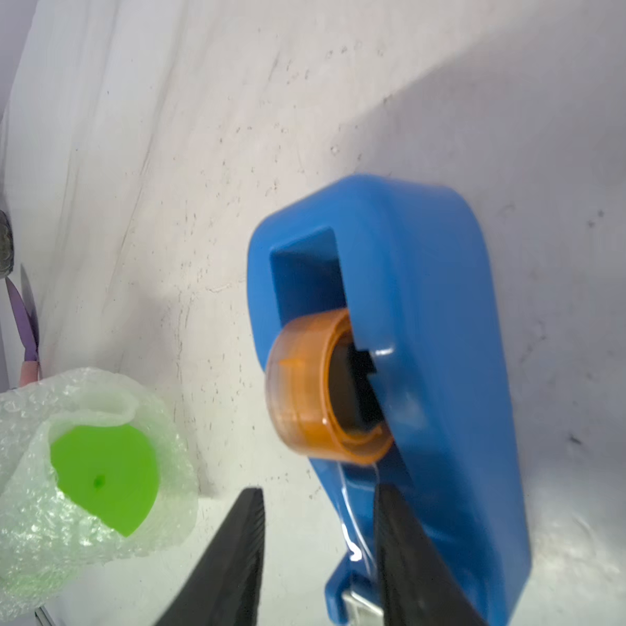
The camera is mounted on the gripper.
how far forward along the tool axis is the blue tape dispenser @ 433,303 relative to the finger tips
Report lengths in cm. 0.9
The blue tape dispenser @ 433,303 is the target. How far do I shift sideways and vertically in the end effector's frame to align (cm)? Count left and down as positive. -2.6, -5.3
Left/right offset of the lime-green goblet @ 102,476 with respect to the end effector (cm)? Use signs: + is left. +12.3
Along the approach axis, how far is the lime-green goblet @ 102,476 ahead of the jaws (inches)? 3.0
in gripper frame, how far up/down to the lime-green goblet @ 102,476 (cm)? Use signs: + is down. +8.2
